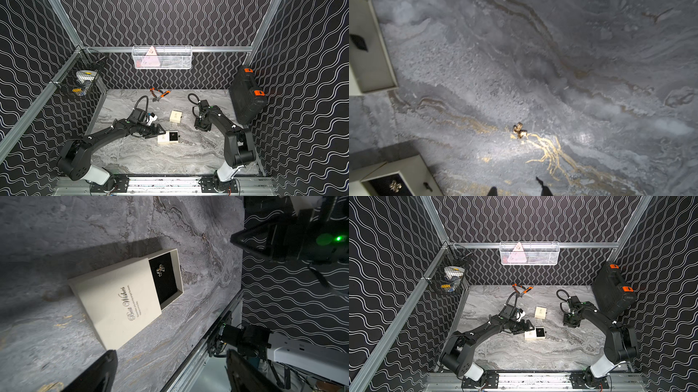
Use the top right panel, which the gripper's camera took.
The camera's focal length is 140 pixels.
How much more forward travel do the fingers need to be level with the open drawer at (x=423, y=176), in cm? 6.6 cm
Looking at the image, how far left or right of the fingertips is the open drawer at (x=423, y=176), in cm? Left: 12.7 cm
